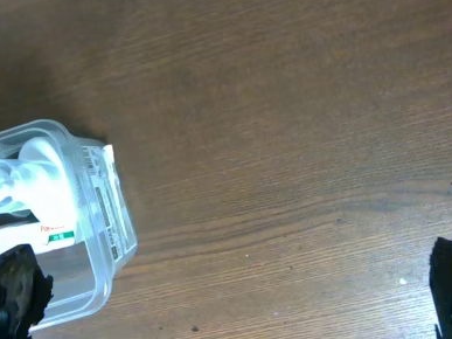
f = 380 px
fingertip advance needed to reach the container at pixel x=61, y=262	19 cm
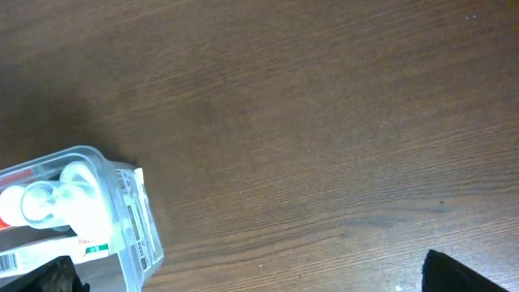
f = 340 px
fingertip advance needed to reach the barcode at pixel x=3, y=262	16 cm
